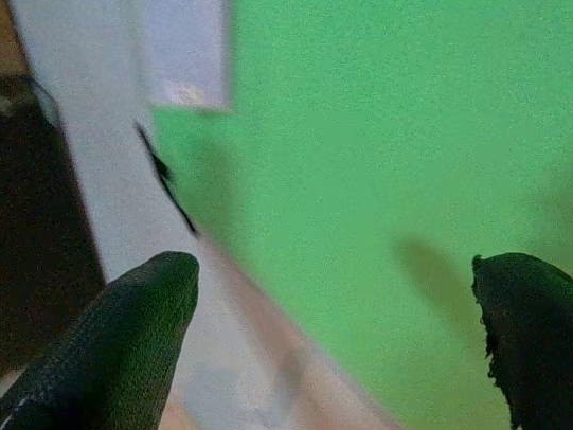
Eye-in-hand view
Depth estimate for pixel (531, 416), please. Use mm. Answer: Maybe 76 millimetres.
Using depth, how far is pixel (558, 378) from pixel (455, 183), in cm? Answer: They're about 10.0 centimetres apart.
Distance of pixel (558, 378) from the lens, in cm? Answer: It's about 6.9 centimetres away.
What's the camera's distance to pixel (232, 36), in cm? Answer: Depth: 24.1 centimetres.
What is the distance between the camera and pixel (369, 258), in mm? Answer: It's 214 millimetres away.
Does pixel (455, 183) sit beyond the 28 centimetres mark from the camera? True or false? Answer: false
